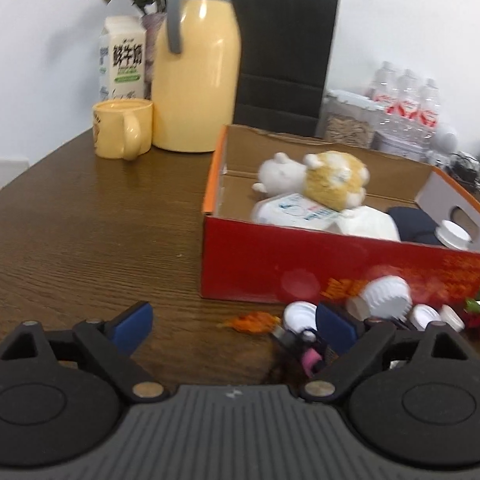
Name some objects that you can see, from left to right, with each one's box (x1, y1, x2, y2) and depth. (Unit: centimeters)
yellow mug: [93, 99, 153, 160]; 37.5 cm
white milk carton: [100, 16, 146, 101]; 41.3 cm
white milk carton: [252, 193, 340, 231]; 24.4 cm
white plush toy: [253, 153, 306, 197]; 30.8 cm
yellow plush toy: [303, 151, 369, 211]; 23.4 cm
white ribbed bottle cap: [360, 276, 411, 320]; 18.4 cm
clear plastic bottle: [371, 61, 398, 114]; 55.4 cm
clear plastic bottle: [395, 69, 420, 120]; 54.9 cm
clear plastic bottle: [418, 78, 441, 129]; 54.6 cm

